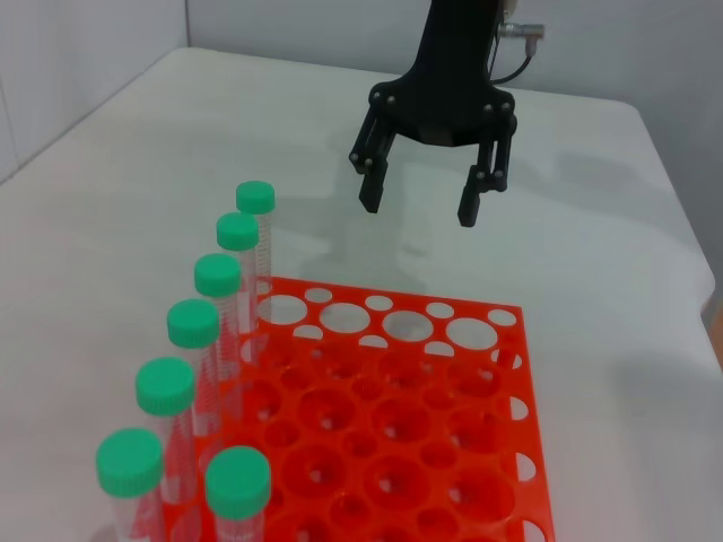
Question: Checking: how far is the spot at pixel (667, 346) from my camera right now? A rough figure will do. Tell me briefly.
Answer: About 19 inches from the camera.

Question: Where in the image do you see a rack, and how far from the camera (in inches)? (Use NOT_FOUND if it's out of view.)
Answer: (395, 296), 16 inches

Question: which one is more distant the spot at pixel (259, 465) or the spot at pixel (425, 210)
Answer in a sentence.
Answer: The spot at pixel (425, 210) is the more distant one.

